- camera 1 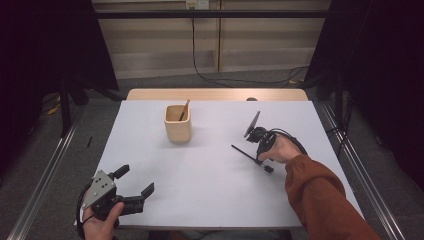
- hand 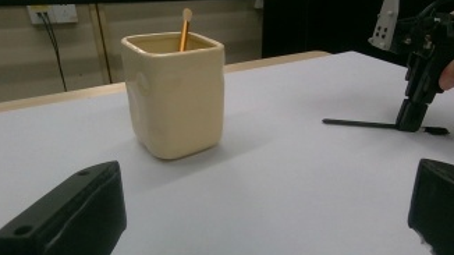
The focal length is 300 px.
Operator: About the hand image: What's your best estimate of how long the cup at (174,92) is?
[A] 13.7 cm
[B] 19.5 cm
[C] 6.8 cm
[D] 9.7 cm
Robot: [A] 13.7 cm
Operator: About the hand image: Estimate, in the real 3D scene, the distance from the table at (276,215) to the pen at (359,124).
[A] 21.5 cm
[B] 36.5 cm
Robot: [A] 21.5 cm
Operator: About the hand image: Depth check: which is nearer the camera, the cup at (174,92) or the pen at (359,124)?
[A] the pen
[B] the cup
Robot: [B] the cup
